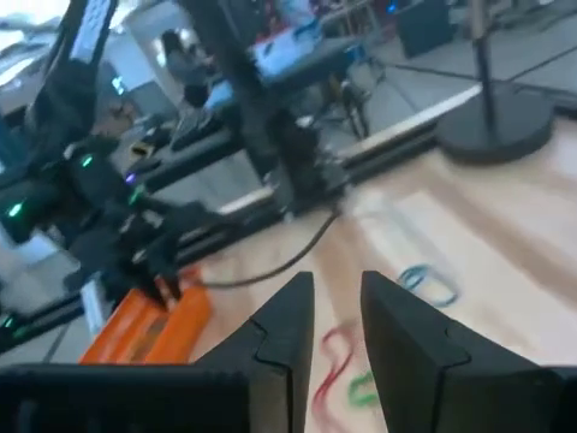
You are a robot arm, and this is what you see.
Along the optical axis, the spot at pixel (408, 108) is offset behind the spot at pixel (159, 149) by 1.851 m.
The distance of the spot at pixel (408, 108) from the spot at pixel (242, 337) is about 3.282 m.
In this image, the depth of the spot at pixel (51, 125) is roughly 0.406 m.
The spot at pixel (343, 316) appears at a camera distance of 0.399 m.
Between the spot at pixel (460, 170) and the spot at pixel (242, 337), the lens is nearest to the spot at pixel (242, 337).
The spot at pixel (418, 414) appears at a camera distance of 0.067 m.
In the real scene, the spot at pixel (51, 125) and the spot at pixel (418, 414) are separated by 0.450 m, point to point.
